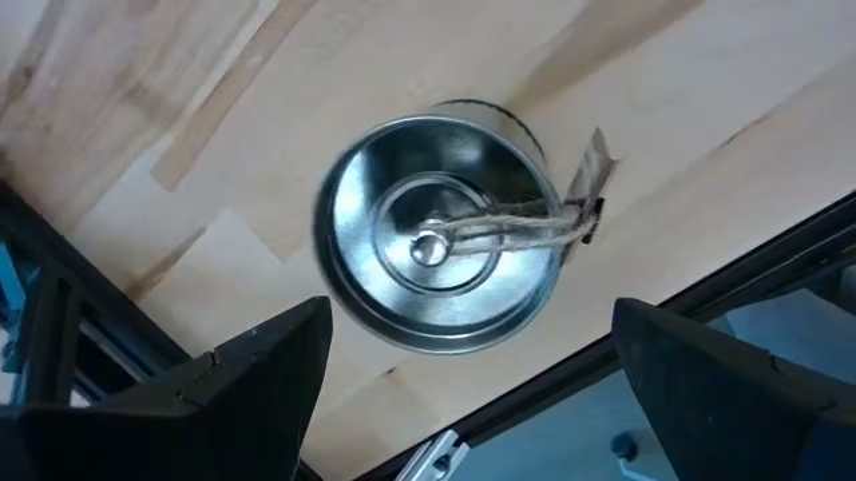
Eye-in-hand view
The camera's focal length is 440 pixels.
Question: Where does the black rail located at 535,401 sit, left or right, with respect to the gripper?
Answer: Right.

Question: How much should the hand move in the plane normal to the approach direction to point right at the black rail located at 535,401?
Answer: Right by 5.1 cm, then down by 11.8 cm.

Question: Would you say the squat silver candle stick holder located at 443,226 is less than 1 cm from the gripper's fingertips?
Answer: Nope.

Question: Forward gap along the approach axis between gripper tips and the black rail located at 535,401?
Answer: About 11.0 cm.

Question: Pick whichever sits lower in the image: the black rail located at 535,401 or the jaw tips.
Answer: The black rail located at 535,401.

